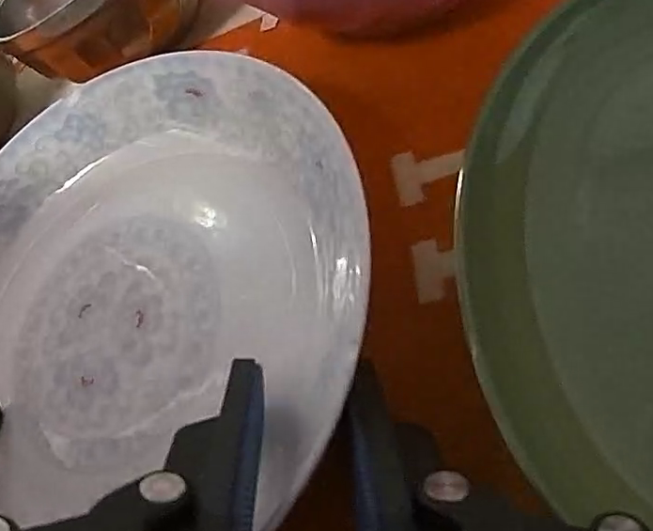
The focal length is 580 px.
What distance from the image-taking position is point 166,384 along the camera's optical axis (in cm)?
14.5

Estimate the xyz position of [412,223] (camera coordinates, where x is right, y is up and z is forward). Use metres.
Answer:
(0.022, 0.011, 0.146)

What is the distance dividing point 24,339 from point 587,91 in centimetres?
18.5

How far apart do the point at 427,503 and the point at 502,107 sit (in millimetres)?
91

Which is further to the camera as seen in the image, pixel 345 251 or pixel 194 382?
pixel 194 382

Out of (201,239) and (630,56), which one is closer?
(630,56)

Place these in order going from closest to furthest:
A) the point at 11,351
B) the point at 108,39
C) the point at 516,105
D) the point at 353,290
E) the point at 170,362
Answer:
the point at 353,290 < the point at 516,105 < the point at 170,362 < the point at 11,351 < the point at 108,39

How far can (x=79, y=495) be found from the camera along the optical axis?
0.138m

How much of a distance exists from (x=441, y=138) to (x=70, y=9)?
0.137 metres

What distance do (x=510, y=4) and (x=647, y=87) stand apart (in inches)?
2.55

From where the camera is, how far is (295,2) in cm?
15.1

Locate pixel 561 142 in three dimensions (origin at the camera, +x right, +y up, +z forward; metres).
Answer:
(0.055, 0.028, 0.124)

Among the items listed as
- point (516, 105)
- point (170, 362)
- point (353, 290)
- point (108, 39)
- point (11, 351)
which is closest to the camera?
point (353, 290)

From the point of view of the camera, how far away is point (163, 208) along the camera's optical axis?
0.172 metres

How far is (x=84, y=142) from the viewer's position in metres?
0.186

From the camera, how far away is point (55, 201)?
190 mm

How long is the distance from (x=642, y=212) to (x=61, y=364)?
0.165 metres

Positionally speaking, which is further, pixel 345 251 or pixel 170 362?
pixel 170 362

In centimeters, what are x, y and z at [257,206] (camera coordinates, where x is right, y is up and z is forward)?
(-1.8, 1.6, 15.4)

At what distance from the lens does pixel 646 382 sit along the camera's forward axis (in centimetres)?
10.0

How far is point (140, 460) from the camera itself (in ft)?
0.449

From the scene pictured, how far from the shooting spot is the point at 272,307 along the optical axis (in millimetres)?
140

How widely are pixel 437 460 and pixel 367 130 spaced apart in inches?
4.18
